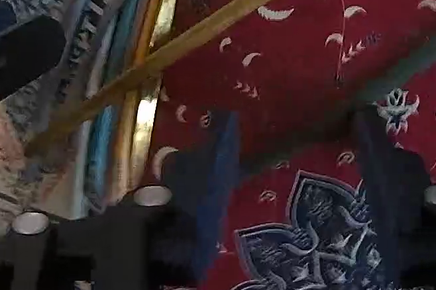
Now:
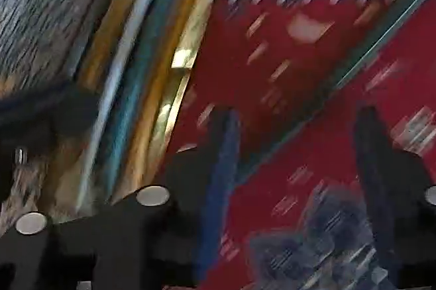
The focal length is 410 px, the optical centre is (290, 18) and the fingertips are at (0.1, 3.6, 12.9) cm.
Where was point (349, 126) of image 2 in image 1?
[329, 109]
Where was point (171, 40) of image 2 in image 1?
[144, 37]
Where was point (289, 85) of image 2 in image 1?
[262, 69]
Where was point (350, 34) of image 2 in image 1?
[317, 11]
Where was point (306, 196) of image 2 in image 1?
[290, 185]
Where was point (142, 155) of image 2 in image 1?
[128, 156]
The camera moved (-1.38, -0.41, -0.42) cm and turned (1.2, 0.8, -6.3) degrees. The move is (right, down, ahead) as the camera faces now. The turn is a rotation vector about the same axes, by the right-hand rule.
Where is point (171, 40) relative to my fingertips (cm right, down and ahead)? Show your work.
In image 1: (144, 37)
Lens distortion: too large to triangulate
Estimated depth ≈ 15.9 cm
Right of the camera ≈ -4.8 cm
Down from the camera ≈ 0.9 cm
Offset = (right, down, depth) − fingertips = (-4.8, 0.9, 15.9) − (0.1, 3.6, 12.9) = (-4.9, -2.7, 3.0) cm
Between the fingers? no
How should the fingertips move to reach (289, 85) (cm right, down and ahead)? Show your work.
In image 1: (262, 69)
Lens distortion: small
Without the rotation = (262, 69) rotated by (-1.2, -0.8, 6.3) degrees = (250, 74)
Parallax in x = 250 − 289 = -39 px
Pixels from centre = 250 − 290 = -40 px
Depth = (focal length × move right − pixels from centre × move ahead) / parallax = (410 × (-1.38) − (-40) × (-0.42)) / (-39) = (-565.8 − 16.8) / (-39) = -582.6 / (-39) = 14.9 cm
Right of the camera = (x − centre x) × depth / focal length = (289 − 290) × 14.9 / 410 = 0.0 cm
Down from the camera = (y − centre y) × depth / focal length = (85 − 18) × 14.9 / 410 = 2.4 cm
Offset = (right, down, depth) − fingertips = (0.0, 2.4, 14.9) − (0.1, 3.6, 12.9) = (-0.1, -1.2, 2.0) cm
Between the fingers? no
